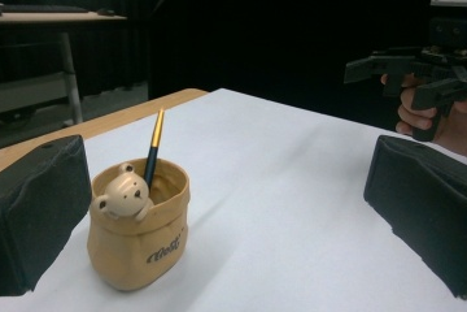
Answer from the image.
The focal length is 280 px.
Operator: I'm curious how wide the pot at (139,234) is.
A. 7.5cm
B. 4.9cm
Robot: A
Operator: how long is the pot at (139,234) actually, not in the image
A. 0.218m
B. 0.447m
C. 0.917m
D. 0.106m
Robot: D
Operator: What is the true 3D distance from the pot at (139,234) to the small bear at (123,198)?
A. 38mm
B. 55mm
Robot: A
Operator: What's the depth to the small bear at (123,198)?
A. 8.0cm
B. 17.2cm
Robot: B
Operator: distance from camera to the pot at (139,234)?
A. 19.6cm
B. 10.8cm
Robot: A
